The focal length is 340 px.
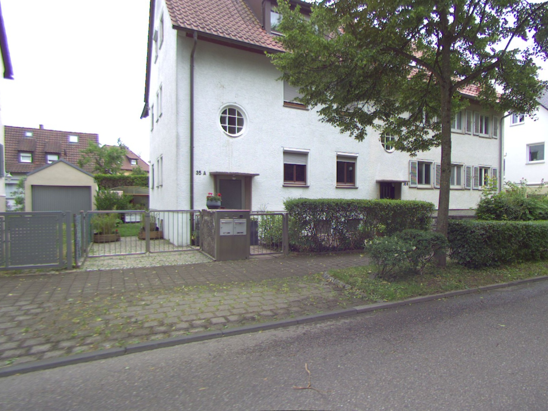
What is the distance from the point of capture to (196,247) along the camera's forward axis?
9644 mm

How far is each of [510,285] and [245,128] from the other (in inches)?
353

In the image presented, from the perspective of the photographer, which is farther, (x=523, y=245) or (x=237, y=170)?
(x=237, y=170)

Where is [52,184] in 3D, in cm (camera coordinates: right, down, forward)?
(-1284, -119, 2065)

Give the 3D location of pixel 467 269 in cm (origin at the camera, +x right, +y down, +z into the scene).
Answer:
(420, 134, 703)

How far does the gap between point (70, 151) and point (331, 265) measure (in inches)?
1414

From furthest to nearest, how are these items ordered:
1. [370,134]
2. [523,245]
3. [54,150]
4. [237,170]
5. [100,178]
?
[54,150]
[100,178]
[370,134]
[237,170]
[523,245]

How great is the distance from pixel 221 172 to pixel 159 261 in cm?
416

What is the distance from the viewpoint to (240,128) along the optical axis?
1197 centimetres

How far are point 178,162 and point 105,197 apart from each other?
11.1m

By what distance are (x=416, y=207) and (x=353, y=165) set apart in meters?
3.54

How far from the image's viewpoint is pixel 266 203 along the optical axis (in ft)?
40.3

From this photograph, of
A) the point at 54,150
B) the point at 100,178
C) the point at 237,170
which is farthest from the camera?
the point at 54,150

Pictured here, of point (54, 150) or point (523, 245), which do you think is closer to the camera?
point (523, 245)

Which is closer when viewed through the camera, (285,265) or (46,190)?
(285,265)

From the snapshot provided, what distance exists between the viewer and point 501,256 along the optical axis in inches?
320

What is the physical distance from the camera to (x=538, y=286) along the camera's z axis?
6.36 meters

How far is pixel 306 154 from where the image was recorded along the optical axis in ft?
42.8

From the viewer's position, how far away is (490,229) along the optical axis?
24.7ft

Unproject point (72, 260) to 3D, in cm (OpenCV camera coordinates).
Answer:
(-422, 112, 742)

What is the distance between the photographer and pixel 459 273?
678 centimetres

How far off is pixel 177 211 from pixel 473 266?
8.48 metres

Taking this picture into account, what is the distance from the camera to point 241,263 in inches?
325
